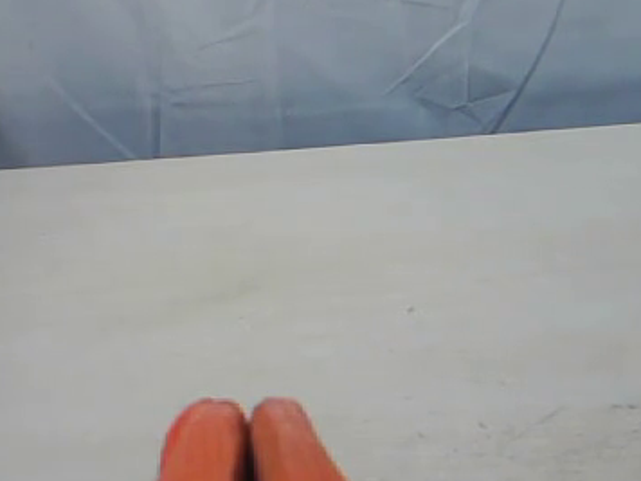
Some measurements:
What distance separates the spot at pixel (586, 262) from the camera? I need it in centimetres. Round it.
Approximately 51 centimetres.
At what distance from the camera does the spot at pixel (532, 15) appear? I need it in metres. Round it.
It's 0.68 metres away.
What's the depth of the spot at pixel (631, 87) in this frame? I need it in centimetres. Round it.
I'd estimate 71 centimetres.
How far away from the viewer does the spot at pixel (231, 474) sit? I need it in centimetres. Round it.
9 centimetres from the camera.
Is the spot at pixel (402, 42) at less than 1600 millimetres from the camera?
Yes.
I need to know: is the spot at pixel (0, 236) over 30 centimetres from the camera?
Yes.
